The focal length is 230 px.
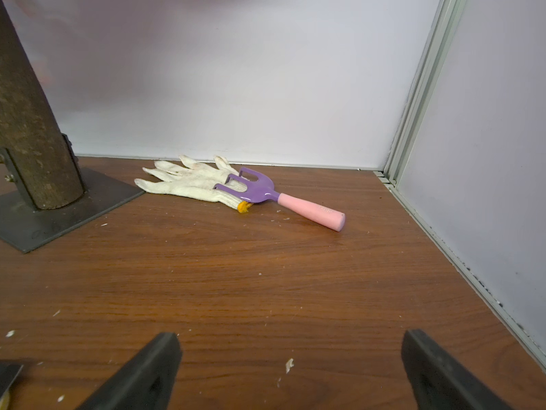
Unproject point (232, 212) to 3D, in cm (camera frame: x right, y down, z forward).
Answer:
(-6.1, 1.1, 35.7)

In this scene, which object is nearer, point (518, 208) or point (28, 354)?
point (28, 354)

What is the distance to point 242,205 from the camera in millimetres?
355

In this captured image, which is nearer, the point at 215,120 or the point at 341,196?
the point at 341,196

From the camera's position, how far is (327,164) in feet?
1.833

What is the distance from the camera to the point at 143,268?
0.853ft

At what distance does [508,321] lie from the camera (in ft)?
0.988

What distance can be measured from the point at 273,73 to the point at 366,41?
0.186 metres

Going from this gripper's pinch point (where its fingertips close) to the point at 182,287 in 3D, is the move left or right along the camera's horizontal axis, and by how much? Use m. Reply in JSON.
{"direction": "left", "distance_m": 0.098}

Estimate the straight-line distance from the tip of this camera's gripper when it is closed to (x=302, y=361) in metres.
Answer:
0.122

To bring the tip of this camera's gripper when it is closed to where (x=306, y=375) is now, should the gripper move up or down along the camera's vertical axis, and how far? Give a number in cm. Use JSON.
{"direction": "down", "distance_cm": 7.7}

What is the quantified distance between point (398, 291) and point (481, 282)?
8.01 inches

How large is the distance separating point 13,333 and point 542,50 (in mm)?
632

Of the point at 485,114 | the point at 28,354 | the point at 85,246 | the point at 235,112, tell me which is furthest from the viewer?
the point at 235,112

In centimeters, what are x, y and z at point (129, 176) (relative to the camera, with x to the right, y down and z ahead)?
(-26.0, -4.8, 42.4)

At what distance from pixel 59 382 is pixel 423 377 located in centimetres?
23.5

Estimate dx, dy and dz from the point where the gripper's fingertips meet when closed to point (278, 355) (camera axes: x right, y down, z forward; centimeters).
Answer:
(0.2, 6.8, 10.0)

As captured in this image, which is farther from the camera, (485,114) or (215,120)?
(215,120)

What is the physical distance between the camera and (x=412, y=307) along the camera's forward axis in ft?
0.803

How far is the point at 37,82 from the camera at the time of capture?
0.918 ft

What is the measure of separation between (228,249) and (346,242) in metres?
0.165

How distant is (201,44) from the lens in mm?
420

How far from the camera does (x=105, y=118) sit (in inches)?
18.24

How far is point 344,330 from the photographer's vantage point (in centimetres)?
21.7

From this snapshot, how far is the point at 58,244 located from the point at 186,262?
156 millimetres

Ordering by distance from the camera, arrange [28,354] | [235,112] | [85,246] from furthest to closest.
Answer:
[235,112], [85,246], [28,354]

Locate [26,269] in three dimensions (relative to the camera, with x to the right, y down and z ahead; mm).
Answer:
(-259, 63, 249)
